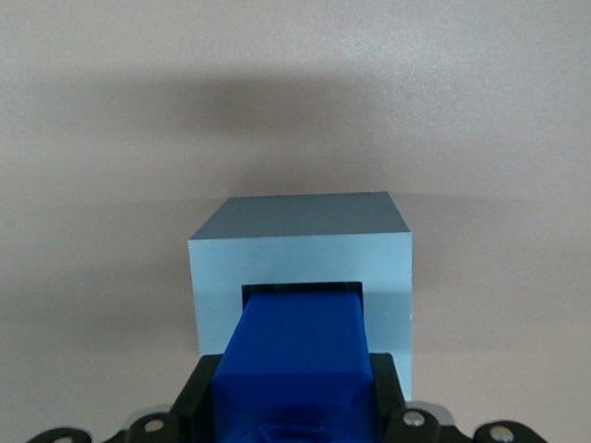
- What's farther from the viewpoint: the point at (x=354, y=377) or the point at (x=317, y=280)?
- the point at (x=317, y=280)
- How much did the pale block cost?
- The photo can't tell us that
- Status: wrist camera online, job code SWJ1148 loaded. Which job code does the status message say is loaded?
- The loaded job code is SWJ1148.
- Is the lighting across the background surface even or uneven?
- Uneven, with soft shadows
- Estimate depth: the point @ (x=551, y=89).
- 245 mm
- Give me the direct distance from the point at (x=201, y=288) to the point @ (x=551, y=89).
- 205 mm
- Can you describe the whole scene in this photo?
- A pale blue-grey block with a dark rectangular opening sits against a plain beige-grey surface. In front of it, a bright blue part flanked by black pieces with metal screws rises from the bottom edge. Soft shadows fall across the otherwise bare background.
